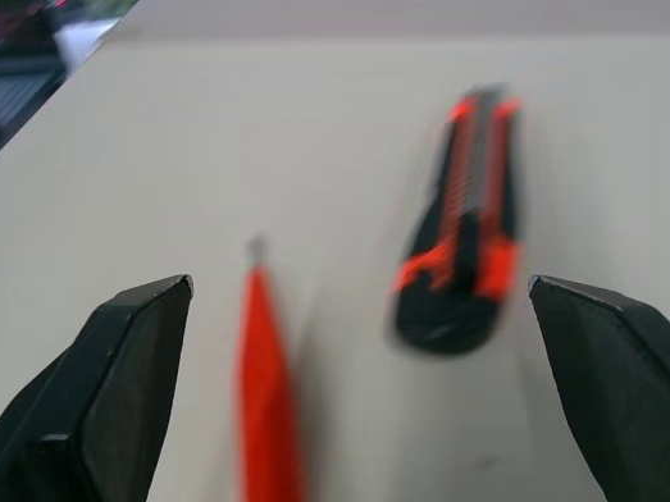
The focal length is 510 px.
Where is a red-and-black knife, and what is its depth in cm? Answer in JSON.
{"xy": [465, 247], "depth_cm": 17.4}
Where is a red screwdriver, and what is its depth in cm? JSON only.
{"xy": [268, 407], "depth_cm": 15.9}
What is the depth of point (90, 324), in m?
0.073
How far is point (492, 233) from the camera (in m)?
0.177
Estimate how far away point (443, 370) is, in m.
0.161
